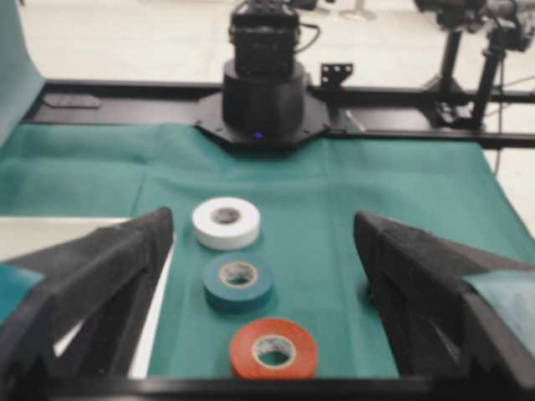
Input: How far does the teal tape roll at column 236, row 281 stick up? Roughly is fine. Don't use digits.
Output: two centimetres
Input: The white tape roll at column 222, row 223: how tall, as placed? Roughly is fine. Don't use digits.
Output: two centimetres
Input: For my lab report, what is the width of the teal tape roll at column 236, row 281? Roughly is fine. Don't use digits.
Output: seven centimetres
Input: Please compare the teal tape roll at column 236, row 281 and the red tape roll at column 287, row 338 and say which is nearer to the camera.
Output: the red tape roll
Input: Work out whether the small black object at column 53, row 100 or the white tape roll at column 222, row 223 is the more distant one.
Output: the small black object
